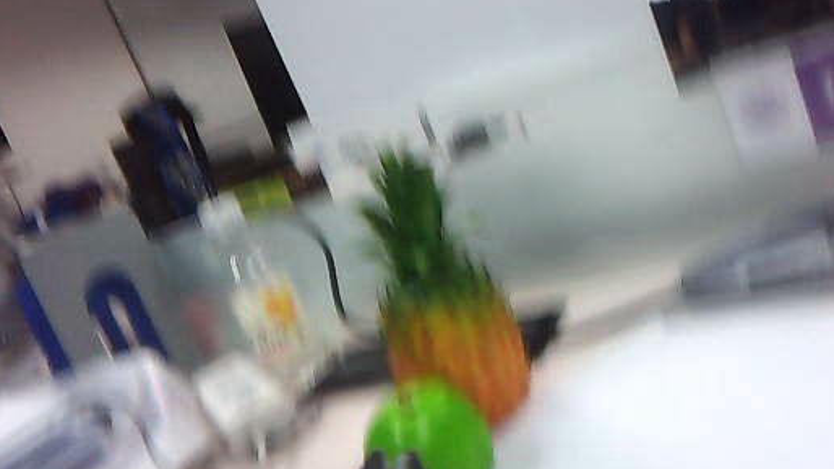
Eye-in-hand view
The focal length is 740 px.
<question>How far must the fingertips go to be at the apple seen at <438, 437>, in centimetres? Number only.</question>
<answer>36.2</answer>
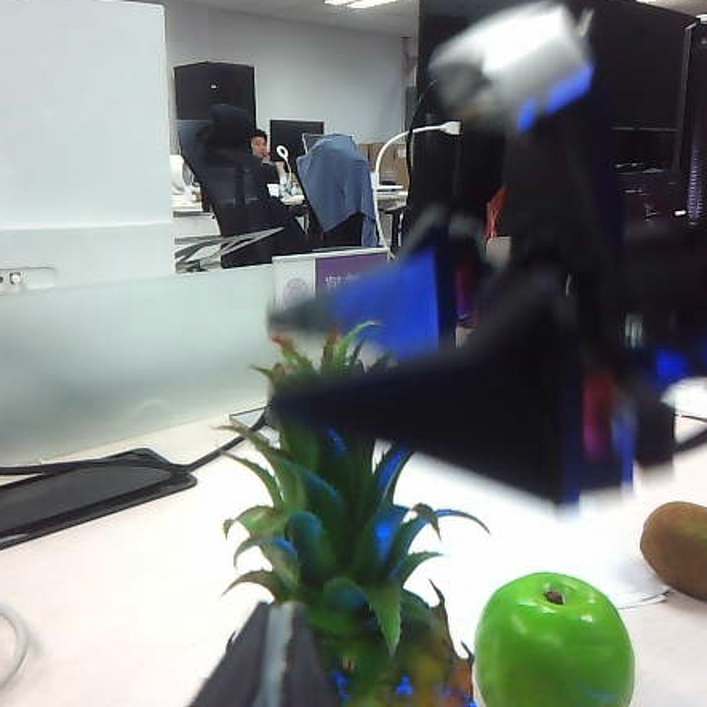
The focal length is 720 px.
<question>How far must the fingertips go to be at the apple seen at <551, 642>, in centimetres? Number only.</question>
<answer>29.0</answer>
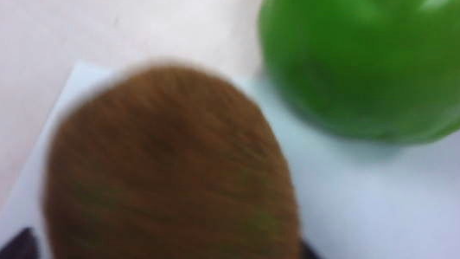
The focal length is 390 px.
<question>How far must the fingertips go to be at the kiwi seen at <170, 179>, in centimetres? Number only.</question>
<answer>1.7</answer>
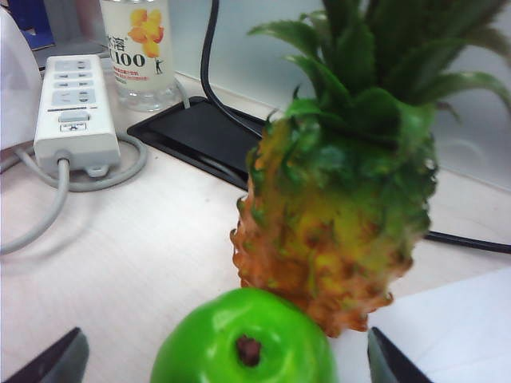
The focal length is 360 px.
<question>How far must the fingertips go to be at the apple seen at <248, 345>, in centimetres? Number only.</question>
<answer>3.9</answer>
